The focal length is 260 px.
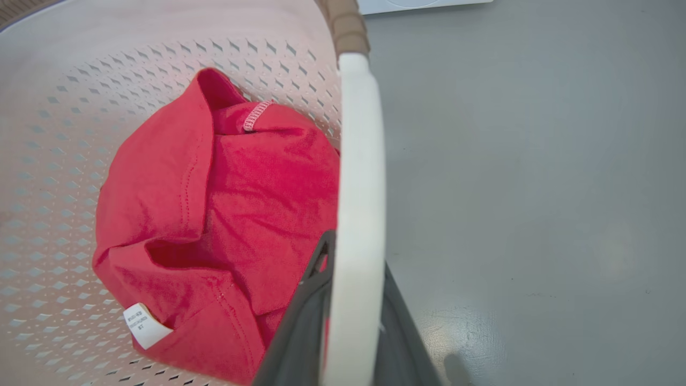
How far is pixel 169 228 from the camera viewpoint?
0.153 metres

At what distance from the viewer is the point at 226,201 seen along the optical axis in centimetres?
15.9

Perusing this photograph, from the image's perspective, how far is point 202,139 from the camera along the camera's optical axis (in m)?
0.154

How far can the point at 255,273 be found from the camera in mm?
161

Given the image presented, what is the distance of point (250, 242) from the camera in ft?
0.525

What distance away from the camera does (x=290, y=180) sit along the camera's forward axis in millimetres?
160

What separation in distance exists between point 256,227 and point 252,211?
0.41 inches

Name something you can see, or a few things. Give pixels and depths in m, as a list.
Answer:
- red garment (214, 203): 0.157 m

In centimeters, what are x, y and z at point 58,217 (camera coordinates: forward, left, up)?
(18.9, 21.9, -1.8)

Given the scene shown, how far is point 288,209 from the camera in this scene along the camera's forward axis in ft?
0.531

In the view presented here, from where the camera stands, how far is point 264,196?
0.528 ft

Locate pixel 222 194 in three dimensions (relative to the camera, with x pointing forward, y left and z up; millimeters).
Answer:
(158, 74, 0)
